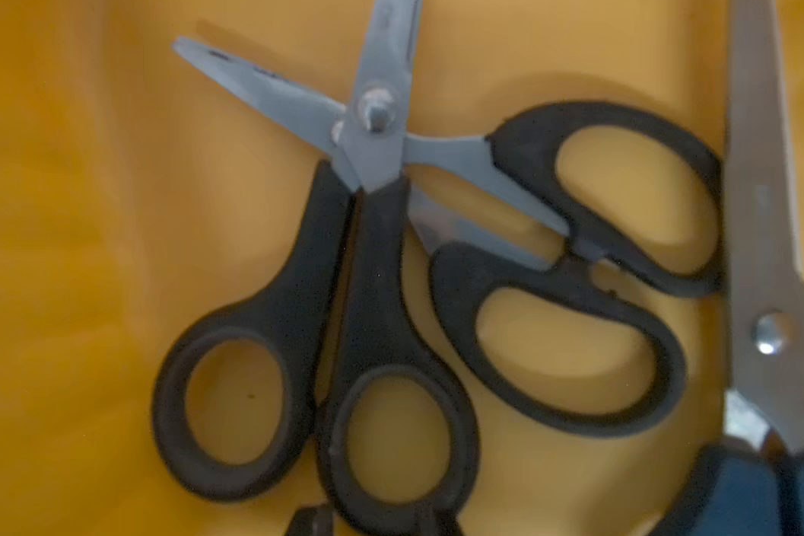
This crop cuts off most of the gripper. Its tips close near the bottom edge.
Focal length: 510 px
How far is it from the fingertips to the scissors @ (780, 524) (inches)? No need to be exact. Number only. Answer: 3
